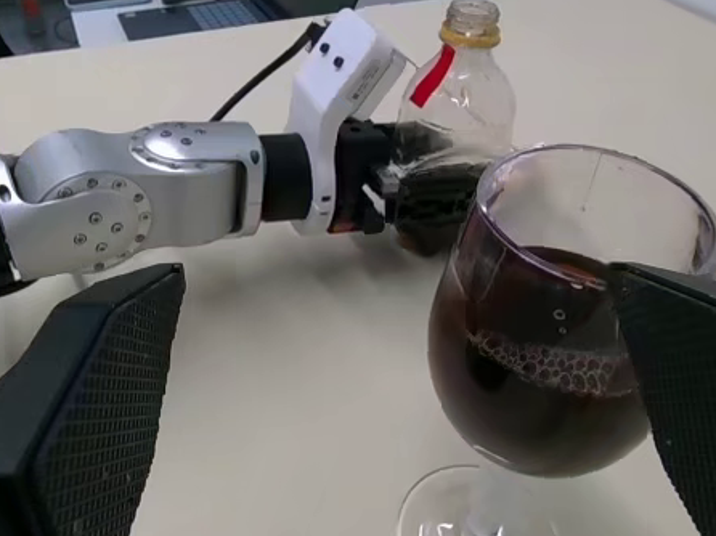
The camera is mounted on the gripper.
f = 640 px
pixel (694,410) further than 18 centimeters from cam nope
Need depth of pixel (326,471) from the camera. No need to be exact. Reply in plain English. The estimated depth of pixel (326,471) from the camera is 0.29 meters.
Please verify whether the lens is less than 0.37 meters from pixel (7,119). nope
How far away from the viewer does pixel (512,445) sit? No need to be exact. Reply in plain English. Pixel (512,445) sits 0.18 meters from the camera.
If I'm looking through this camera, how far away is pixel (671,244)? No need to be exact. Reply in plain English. From the lens, pixel (671,244) is about 0.17 meters away.
